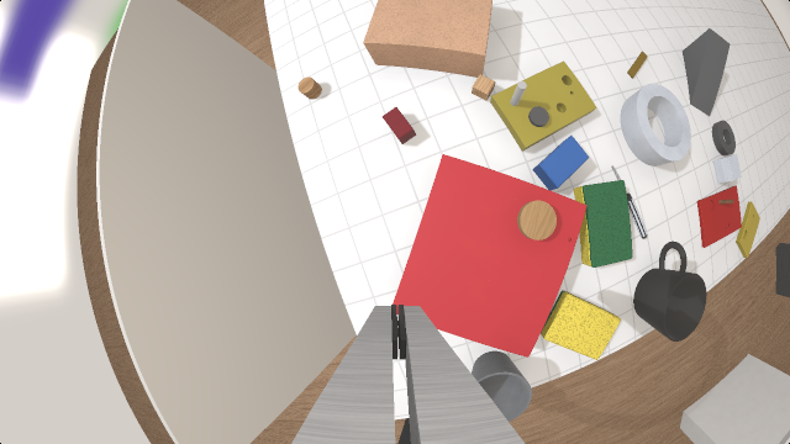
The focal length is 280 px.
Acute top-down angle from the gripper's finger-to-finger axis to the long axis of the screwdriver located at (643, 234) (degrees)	58°
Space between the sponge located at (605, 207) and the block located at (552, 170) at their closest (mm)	21 millimeters
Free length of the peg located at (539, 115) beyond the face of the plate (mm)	8 millimeters
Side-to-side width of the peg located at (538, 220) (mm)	44 millimeters
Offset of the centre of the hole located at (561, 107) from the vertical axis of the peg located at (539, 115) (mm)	40 millimeters
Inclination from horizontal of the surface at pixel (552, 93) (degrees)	0°
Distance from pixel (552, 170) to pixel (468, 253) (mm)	144 millimeters
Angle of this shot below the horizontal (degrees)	78°
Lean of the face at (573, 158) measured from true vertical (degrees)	90°
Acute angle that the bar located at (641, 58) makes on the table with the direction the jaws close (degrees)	46°
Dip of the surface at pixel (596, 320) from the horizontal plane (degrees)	0°
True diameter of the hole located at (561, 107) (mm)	15 millimeters
